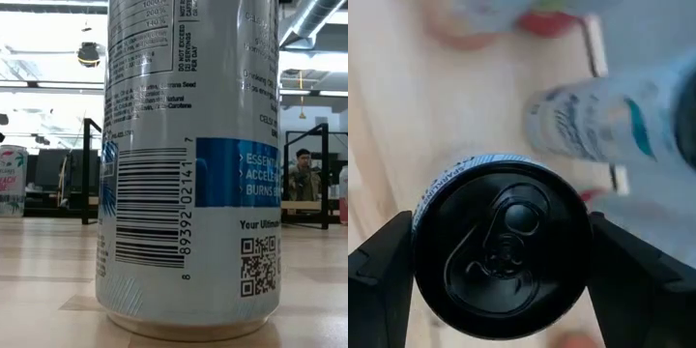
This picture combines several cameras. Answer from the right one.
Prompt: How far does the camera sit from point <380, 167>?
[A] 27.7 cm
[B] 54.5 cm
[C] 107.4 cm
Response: A

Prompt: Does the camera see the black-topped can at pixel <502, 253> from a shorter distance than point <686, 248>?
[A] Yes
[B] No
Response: A

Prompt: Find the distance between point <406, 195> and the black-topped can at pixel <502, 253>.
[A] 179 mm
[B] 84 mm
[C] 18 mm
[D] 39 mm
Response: A

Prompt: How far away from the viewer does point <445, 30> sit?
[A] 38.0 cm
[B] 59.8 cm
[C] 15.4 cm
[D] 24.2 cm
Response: D

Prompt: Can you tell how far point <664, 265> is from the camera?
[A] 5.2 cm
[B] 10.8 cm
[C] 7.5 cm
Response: C

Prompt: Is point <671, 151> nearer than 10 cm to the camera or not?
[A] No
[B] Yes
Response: A

